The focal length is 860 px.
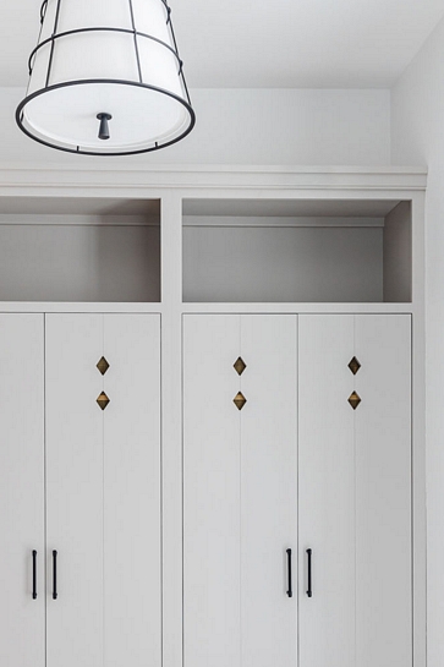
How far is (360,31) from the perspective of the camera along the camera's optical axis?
298cm

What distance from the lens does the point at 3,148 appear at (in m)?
3.27

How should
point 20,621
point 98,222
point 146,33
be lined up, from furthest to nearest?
point 98,222, point 20,621, point 146,33

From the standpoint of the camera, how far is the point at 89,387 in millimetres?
2888

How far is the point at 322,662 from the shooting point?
285 centimetres

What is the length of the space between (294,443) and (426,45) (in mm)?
1390

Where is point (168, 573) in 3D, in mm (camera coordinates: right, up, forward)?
(-178, -805, 2825)

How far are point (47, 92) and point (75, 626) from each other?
1.76 metres

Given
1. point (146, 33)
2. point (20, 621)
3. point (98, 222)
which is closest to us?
point (146, 33)

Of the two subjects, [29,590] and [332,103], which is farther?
[332,103]

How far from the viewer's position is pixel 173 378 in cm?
292

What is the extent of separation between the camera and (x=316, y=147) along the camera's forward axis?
3.44 metres

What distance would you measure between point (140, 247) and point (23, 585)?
1.36 meters

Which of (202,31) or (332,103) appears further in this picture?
(332,103)

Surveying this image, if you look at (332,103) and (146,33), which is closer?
(146,33)

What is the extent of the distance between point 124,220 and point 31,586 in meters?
1.42

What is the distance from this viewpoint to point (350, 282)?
11.3 ft

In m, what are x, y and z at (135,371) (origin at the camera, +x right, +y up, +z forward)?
(-0.29, -0.13, 2.91)

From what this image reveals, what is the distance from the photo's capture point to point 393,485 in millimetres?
2956

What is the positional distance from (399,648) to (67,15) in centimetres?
221

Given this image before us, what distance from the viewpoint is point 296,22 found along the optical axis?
2897mm

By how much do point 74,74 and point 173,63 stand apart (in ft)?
0.75

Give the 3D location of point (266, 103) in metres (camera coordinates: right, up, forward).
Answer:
(0.16, 0.86, 3.43)
